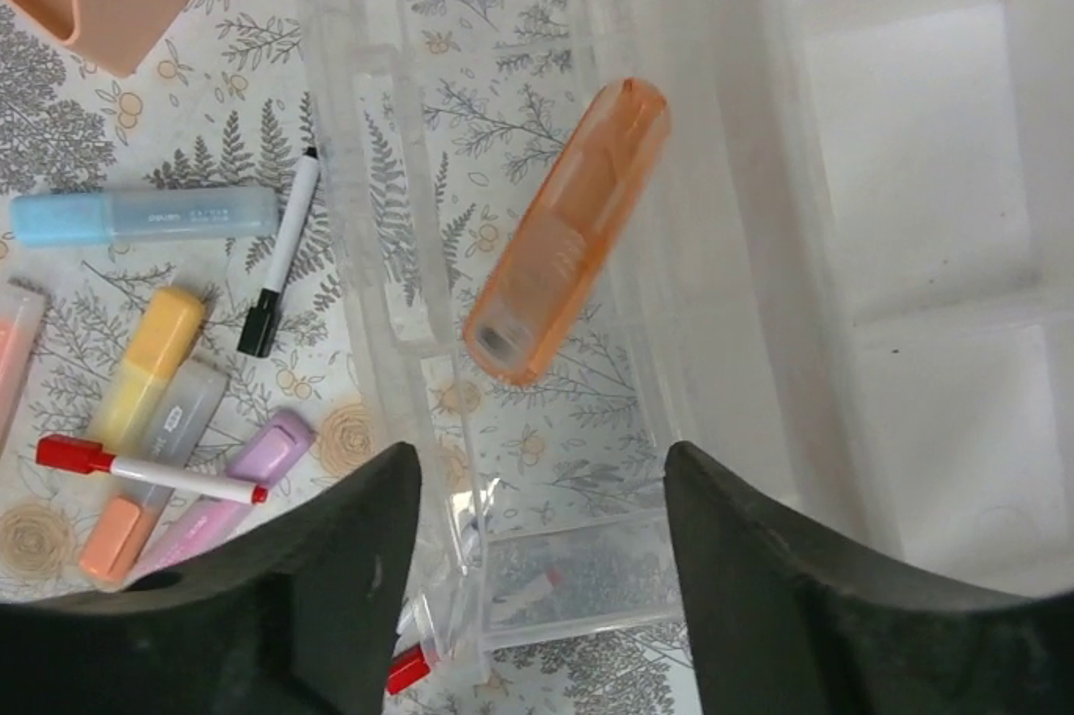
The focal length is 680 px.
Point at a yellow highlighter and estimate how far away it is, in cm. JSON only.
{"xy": [174, 311], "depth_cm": 31.6}
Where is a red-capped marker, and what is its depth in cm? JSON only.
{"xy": [65, 452], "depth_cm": 31.1}
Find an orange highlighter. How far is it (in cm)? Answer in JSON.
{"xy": [535, 293], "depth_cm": 18.0}
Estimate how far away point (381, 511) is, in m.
0.113
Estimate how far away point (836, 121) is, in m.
0.338
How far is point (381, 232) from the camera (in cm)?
33.5
